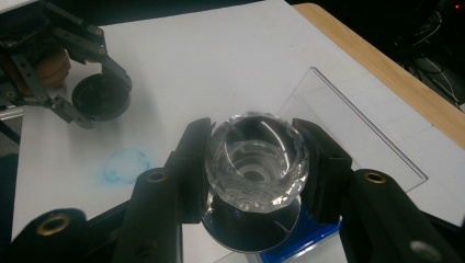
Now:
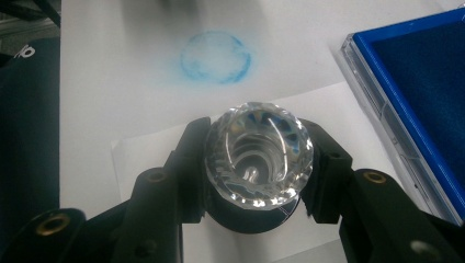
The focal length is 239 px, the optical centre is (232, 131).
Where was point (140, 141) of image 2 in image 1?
hidden
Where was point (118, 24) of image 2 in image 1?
[64, 147]
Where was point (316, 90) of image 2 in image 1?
hidden
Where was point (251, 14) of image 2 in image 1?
[153, 135]
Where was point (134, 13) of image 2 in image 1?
[75, 139]
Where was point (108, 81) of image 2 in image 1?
[52, 188]
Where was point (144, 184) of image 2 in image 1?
on the gripper
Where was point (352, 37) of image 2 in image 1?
hidden
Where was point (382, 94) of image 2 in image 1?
hidden
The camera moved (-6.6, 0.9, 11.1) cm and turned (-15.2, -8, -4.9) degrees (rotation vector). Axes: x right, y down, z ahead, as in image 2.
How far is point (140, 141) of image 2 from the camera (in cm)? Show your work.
Match in image 1: hidden, so can't triangulate
Estimated depth ≈ 14.1 cm
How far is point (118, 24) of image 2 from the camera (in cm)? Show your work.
Match in image 1: (64, 147)
Lens distortion: small
Without the rotation = (64, 147) rotated by (15.2, 8, 4.9) degrees = (108, 72)
Disparity in y = 72 - 24 = 48 px
Pixels from centre = 72 - 131 = -59 px
Depth = (focal length × move down - pixels from centre × move ahead) / disparity = (239 × 0.9 - (-59) × 11.1) / 48 = (215.1 - (-654.9)) / 48 = 870 / 48 = 18.1 cm
